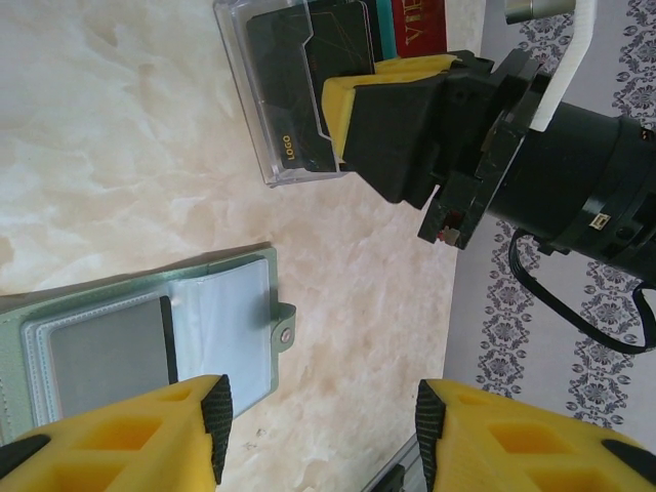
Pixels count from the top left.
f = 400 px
| the surface at column 625, row 139 distance from viewpoint | 0.155m |
| the surface at column 42, row 43 depth value | 0.150m |
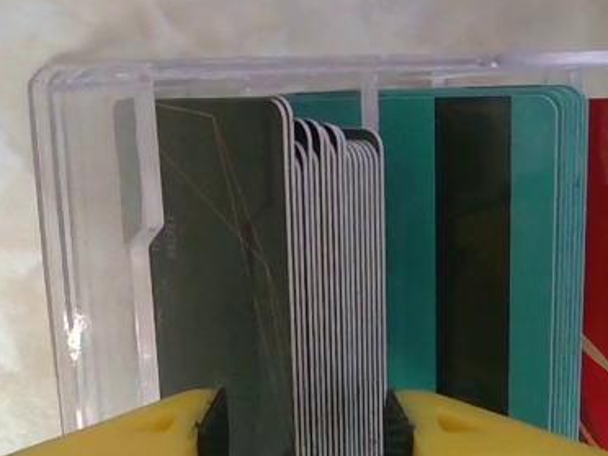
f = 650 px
| the surface at column 159, row 417 distance from viewpoint | 0.082m |
| the surface at column 510, row 26 depth value | 0.159m |
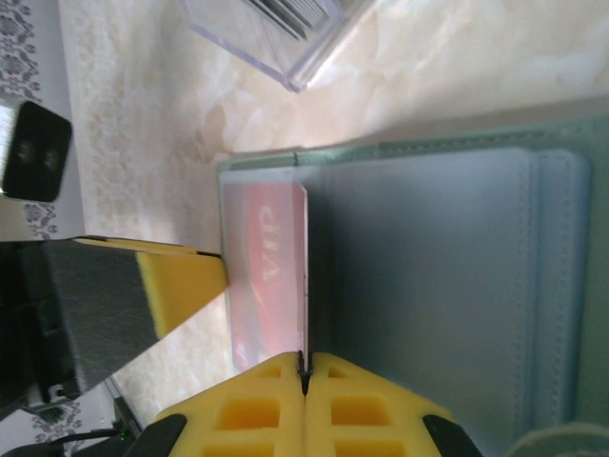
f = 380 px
| the surface at column 479, row 247 distance from viewpoint | 0.083m |
| the surface at column 480, row 257 depth value | 0.084m |
